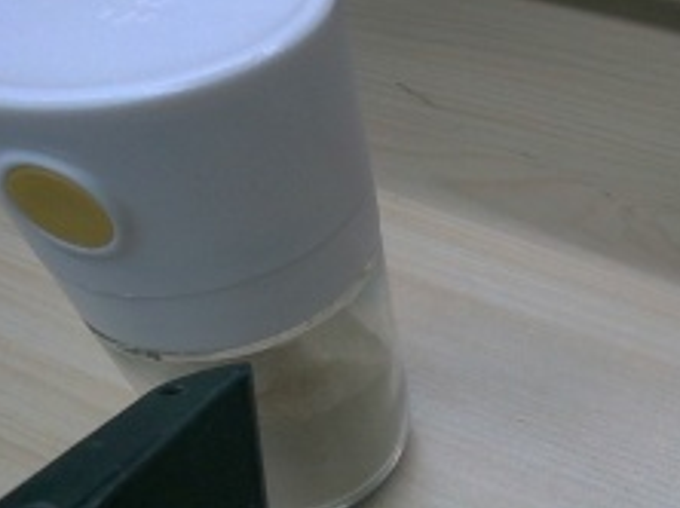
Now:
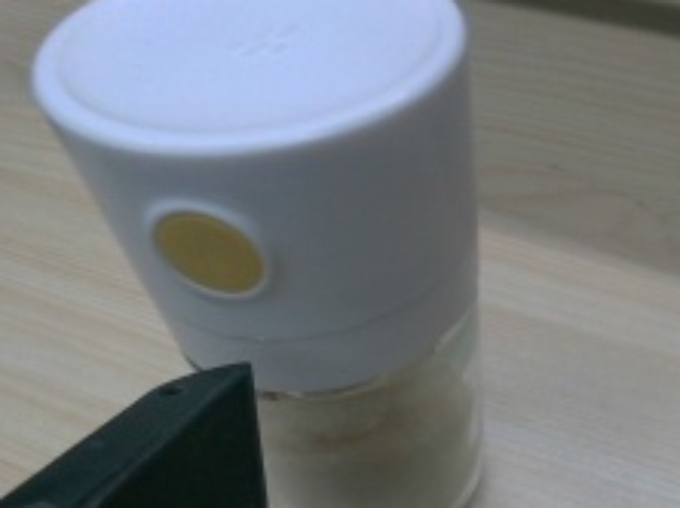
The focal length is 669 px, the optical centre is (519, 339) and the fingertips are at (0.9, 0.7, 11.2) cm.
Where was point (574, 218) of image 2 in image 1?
[535, 206]
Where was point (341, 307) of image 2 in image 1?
[203, 269]
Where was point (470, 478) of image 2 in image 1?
[390, 453]
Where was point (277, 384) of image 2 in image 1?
[155, 342]
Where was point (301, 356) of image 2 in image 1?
[171, 315]
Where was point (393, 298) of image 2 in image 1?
[259, 264]
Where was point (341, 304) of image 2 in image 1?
[202, 266]
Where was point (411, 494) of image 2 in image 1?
[319, 462]
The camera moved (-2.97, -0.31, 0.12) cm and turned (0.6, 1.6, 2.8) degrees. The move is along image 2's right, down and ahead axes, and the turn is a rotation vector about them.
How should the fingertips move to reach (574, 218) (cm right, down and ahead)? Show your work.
Match in image 1: (535, 206)
Lens distortion: small
Without the rotation = (535, 206) rotated by (-0.6, -1.6, -2.8) degrees = (510, 213)
Parallax in x = 510 - 574 = -64 px
Pixels from centre = 510 - 519 = -9 px
Depth = (focal length × move right - pixels from centre × move ahead) / parallax = (669 × (-2.97) - (-9) × 0.12) / (-64) = (-1986.93 - (-1.08)) / (-64) = -1985.85 / (-64) = 31.0 cm
Right of the camera = (x - centre x) × depth / focal length = (574 - 519) × 31.0 / 669 = 2.5 cm
Down from the camera = (y - centre y) × depth / focal length = (218 - 339) × 31.0 / 669 = -5.6 cm
Offset = (right, down, depth) - fingertips = (2.5, -5.6, 31.0) - (0.9, 0.7, 11.2) = (1.6, -6.3, 19.8) cm
Would the fingertips close on that exact spot? no
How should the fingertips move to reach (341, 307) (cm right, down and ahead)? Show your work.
Match in image 1: (203, 269)
Lens distortion: small
Without the rotation = (203, 269) rotated by (-0.6, -1.6, -2.8) degrees = (177, 291)
Parallax in x = 177 - 341 = -164 px
Pixels from centre = 177 - 519 = -342 px
Depth = (focal length × move right - pixels from centre × move ahead) / parallax = (669 × (-2.97) - (-342) × 0.12) / (-164) = (-1986.93 - (-41.04)) / (-164) = -1945.89 / (-164) = 11.9 cm
Right of the camera = (x - centre x) × depth / focal length = (341 - 519) × 11.9 / 669 = -3.2 cm
Down from the camera = (y - centre y) × depth / focal length = (307 - 339) × 11.9 / 669 = -0.6 cm
Offset = (right, down, depth) - fingertips = (-3.2, -0.6, 11.9) - (0.9, 0.7, 11.2) = (-4.1, -1.3, 0.7) cm
Would the fingertips close on that exact spot? maybe
